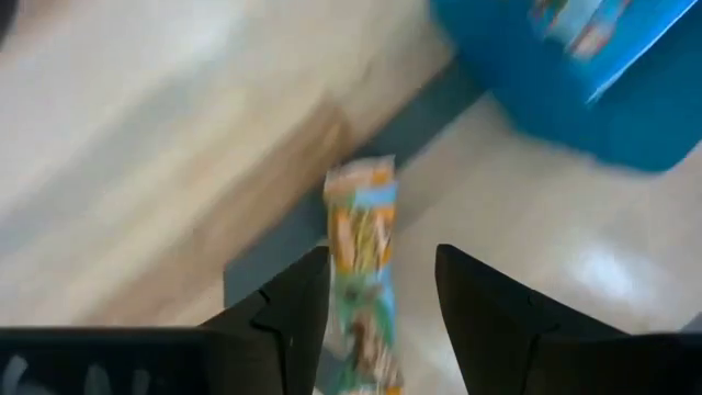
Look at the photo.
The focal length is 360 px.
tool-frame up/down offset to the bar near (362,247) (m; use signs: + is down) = 0.03
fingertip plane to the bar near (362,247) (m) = 0.06
